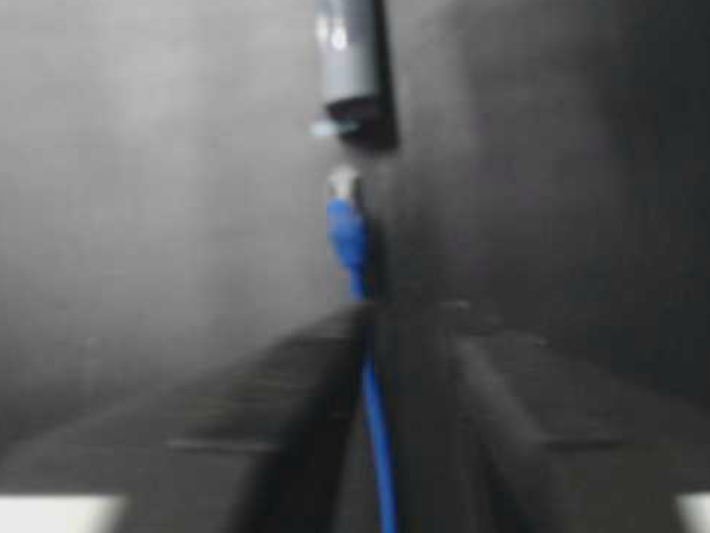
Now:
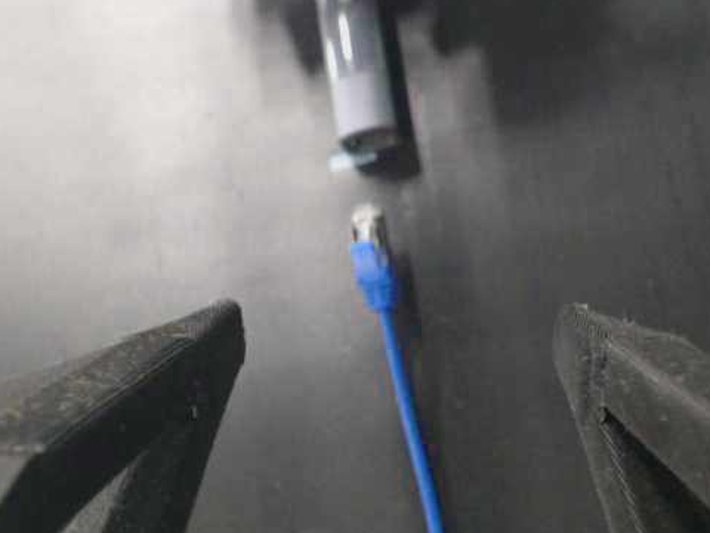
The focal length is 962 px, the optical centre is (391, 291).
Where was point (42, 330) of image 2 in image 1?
[18, 265]
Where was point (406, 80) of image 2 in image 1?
[391, 55]
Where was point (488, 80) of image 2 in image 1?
[469, 66]
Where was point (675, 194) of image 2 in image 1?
[633, 186]
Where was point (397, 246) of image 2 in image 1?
[370, 212]
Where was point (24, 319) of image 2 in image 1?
[1, 252]
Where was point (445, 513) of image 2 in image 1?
[396, 463]
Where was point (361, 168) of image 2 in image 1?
[342, 135]
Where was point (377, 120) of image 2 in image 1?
[363, 93]
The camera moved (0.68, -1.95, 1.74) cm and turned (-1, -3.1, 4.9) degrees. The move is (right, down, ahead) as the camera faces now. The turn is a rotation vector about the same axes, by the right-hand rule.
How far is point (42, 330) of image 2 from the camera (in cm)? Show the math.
In image 1: (18, 265)
Lens distortion: small
Without the rotation = (18, 265) rotated by (1, 3.1, -4.9) degrees = (75, 278)
Parallax in y = 278 − 330 = -52 px
Pixels from centre = 278 − 291 = -13 px
Depth = (focal length × move down − pixels from centre × move ahead) / parallax = (962 × (-1.95) − (-13) × 1.74) / (-52) = (-1875.9 − (-22.62)) / (-52) = -1853.28 / (-52) = 35.6 cm
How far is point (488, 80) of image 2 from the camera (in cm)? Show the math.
In image 1: (469, 66)
Lens distortion: small
Without the rotation = (469, 66) rotated by (1, 3.1, -4.9) degrees = (502, 39)
Parallax in y = 39 − 80 = -41 px
Pixels from centre = 39 − 291 = -252 px
Depth = (focal length × move down − pixels from centre × move ahead) / parallax = (962 × (-1.95) − (-252) × 1.74) / (-41) = (-1875.9 − (-438.48)) / (-41) = -1437.42 / (-41) = 35.1 cm
